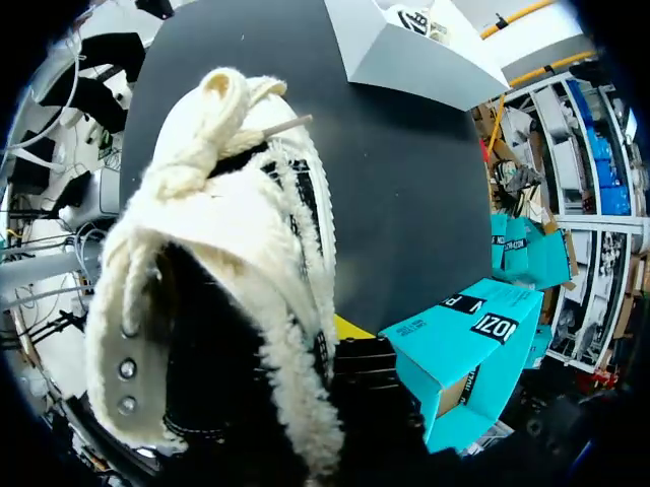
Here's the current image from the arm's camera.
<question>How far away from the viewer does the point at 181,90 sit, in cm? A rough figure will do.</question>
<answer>21</answer>
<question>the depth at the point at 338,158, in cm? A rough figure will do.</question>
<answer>28</answer>
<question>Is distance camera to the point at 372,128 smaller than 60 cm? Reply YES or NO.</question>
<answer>YES.</answer>
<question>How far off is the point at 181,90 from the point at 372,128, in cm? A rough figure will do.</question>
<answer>31</answer>
